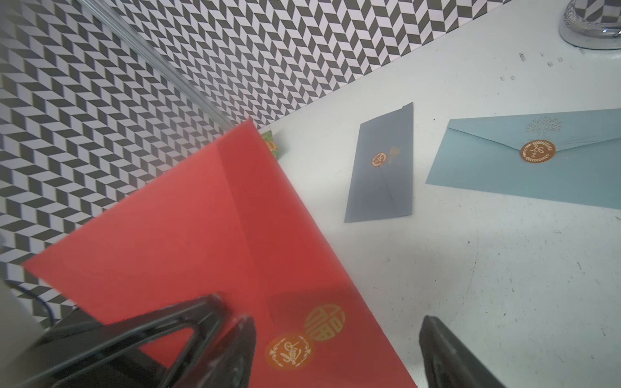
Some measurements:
With respect to the gripper, is the round orange seal at 289,352 located on the left or on the right?

left

left or right for the round brown wax seal at 538,151

right

Can you tell how far the round orange seal at 289,352 is from the camera?

approximately 127 mm

